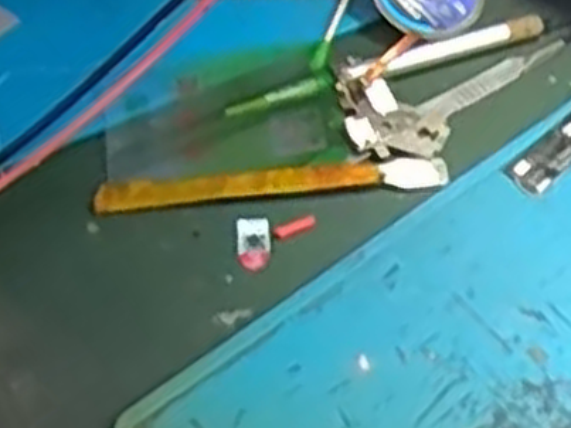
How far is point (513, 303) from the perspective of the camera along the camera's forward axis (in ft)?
1.152

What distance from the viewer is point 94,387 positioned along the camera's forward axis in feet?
1.090

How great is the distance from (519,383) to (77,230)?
152 millimetres

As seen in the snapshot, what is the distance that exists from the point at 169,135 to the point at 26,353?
0.095 meters

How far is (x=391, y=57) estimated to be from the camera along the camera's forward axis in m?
0.407

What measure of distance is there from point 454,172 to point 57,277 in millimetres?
140

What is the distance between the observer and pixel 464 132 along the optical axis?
0.396 m

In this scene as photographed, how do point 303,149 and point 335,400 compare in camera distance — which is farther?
point 303,149

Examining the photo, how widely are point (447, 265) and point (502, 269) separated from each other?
0.059 ft

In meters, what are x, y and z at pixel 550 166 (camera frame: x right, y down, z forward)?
(0.092, -0.017, 0.384)

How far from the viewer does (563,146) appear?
389 mm

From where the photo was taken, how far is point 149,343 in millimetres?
341

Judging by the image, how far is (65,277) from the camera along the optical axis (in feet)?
1.187

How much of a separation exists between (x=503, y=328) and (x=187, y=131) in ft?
0.431

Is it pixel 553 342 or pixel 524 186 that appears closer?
pixel 553 342

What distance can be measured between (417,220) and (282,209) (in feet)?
0.150

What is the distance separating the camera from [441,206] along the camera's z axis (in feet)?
1.233

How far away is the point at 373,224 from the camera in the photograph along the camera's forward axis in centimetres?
37.1

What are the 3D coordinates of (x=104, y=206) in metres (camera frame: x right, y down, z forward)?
(-0.062, -0.003, 0.376)

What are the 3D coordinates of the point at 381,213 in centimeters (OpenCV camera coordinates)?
(3.3, 0.0, 37.4)

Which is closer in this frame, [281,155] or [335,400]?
[335,400]
